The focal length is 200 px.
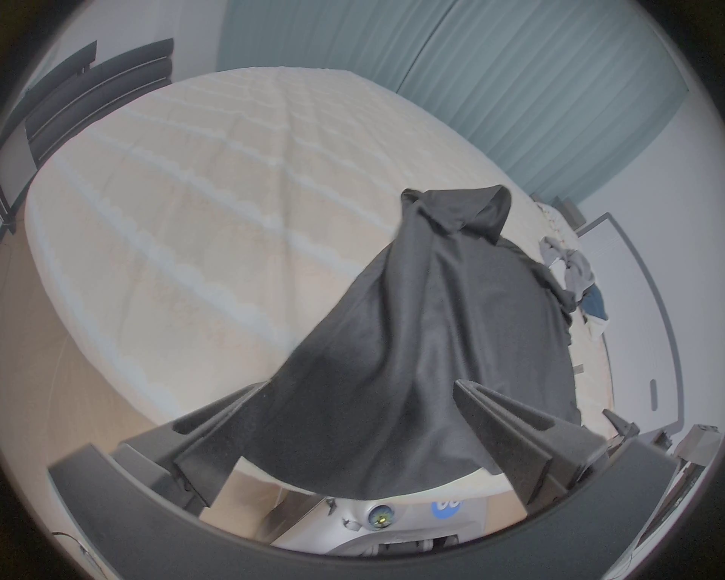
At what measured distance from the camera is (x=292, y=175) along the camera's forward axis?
18.5 cm

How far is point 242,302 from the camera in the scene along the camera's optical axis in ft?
0.387

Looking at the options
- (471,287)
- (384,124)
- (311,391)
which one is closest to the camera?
(311,391)

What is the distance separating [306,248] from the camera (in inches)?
6.11

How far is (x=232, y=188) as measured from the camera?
149 millimetres

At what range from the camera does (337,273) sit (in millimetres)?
157

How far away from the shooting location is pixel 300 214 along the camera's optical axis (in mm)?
167

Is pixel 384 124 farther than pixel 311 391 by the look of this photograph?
Yes

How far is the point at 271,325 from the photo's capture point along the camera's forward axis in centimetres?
12.0

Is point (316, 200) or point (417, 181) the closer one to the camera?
point (316, 200)

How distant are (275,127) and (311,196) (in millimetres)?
155

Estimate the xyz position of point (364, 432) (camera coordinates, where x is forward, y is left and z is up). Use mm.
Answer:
(100, -2, -84)

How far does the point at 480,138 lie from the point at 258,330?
5.567ft

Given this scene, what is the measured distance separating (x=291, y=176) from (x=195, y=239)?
11.7 cm

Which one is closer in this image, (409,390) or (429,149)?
(409,390)

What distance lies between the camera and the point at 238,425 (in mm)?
61

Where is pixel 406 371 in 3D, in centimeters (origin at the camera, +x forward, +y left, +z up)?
(12.6, -3.0, -5.6)

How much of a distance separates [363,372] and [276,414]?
0.190 feet

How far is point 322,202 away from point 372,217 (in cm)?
5.5

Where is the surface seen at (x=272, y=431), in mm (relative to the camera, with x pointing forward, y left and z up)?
(86, 49, -77)

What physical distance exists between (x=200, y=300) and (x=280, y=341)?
0.200 ft

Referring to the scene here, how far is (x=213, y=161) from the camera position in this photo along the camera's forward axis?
5.96 inches

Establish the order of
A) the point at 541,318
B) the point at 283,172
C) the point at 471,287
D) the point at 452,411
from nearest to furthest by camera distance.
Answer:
the point at 452,411
the point at 283,172
the point at 471,287
the point at 541,318
